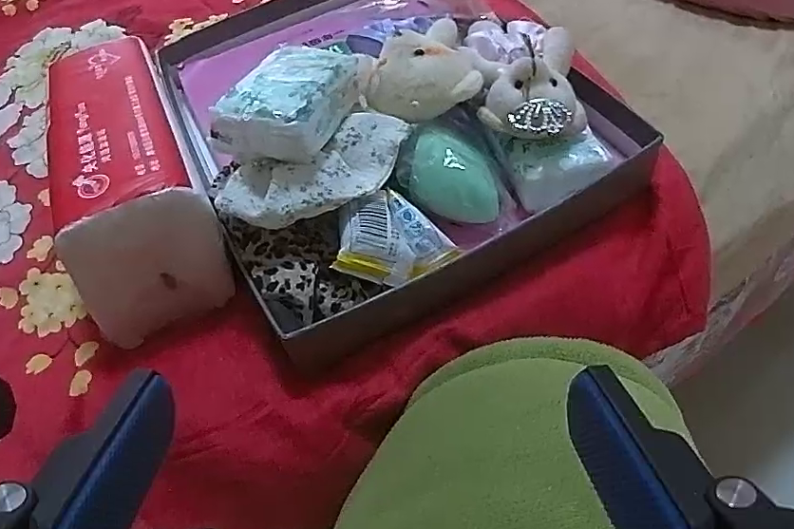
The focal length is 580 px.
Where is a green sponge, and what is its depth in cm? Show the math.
Pixel: (447, 175)
Endpoints: (407, 153), (502, 204)
Span in pixels = √((502 − 407)² + (204 − 153)²) = 108 px
True span ≈ 5.4 cm
Depth = focal length × true span ÷ span in pixels = 580 × 5.4 ÷ 108 = 29.0 cm
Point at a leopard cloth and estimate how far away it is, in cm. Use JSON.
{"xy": [285, 278], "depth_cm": 25.6}
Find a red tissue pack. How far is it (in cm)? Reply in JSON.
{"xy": [116, 141], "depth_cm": 27.0}
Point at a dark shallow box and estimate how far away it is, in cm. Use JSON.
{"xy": [635, 141], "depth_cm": 30.7}
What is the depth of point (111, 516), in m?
0.079
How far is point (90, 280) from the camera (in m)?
0.249
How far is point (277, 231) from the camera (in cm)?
27.4
